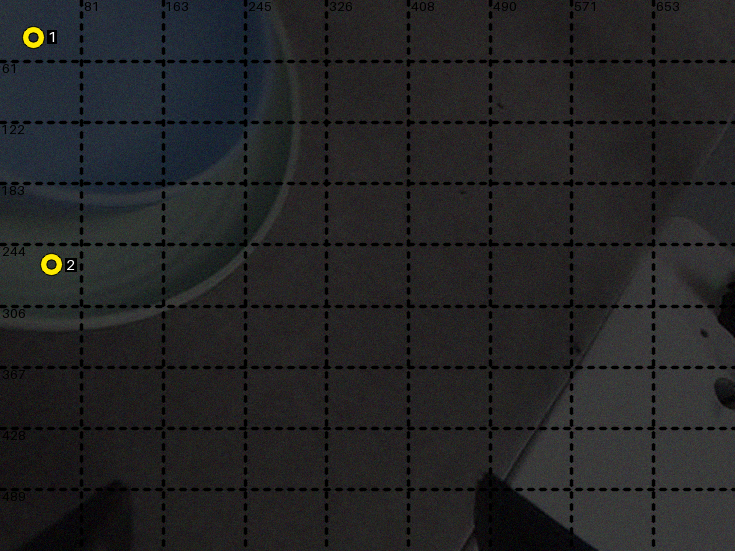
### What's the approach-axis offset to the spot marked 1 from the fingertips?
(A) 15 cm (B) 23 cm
B

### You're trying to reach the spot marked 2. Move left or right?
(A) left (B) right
A

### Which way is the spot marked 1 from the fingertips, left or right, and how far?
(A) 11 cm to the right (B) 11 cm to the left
B

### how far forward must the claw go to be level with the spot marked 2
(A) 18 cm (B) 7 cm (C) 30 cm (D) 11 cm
A

